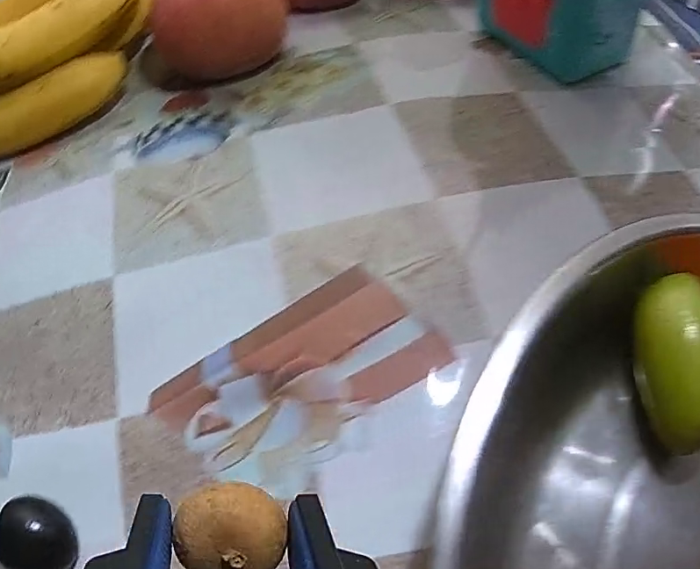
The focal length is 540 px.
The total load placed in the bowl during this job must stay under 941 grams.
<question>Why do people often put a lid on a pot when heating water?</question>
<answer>A lid keeps the heat in, so the water boils sooner.</answer>
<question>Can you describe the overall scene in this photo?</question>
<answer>A gripper holds a small round brown item above a table with a checkered, beach-themed cover. Bananas and a reddish round fruit sit at the upper left, with a teal and red object at the upper right. A shiny metal bowl with a green item inside is on the right, and a round black item is at the lower left.</answer>
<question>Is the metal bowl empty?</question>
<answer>No, it isn't empty.</answer>
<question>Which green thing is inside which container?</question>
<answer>A smooth, oval green item is inside the metal bowl.</answer>
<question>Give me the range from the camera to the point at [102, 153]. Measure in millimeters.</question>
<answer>roughly 245 mm</answer>
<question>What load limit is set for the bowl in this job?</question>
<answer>The load in the bowl must stay under 941 grams.</answer>
